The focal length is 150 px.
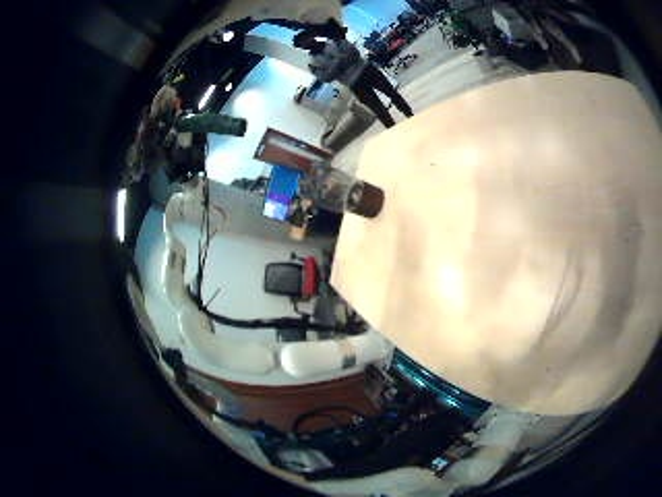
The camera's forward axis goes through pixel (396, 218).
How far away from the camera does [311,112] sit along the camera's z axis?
3.371m

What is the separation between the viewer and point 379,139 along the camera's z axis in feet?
2.209

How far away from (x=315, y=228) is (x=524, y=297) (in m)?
2.379

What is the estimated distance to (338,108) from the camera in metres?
2.936

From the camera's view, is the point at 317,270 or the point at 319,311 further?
the point at 317,270

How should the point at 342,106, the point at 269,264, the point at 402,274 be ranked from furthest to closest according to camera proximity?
the point at 342,106 → the point at 269,264 → the point at 402,274

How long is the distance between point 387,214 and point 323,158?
13.893 feet

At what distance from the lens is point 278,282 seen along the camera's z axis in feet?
5.366

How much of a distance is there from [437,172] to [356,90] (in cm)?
147.3

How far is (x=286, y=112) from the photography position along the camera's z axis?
9.528 ft

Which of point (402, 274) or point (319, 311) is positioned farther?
point (319, 311)

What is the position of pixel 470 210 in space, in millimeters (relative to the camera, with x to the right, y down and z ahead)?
(151, -18, 301)

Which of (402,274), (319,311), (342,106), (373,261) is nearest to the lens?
(402,274)

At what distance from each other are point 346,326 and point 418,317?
1554mm

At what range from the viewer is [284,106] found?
9.274ft

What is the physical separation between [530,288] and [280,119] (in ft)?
15.973

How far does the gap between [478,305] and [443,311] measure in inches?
3.03

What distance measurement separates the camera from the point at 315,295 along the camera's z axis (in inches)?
64.78

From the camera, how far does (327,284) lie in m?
2.143

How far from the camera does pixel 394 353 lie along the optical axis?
0.380 meters

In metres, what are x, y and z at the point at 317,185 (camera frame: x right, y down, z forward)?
(-0.211, -0.089, 0.378)

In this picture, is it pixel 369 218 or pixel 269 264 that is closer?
pixel 369 218

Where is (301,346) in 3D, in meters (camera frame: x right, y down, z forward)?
(-0.245, 0.326, 0.278)
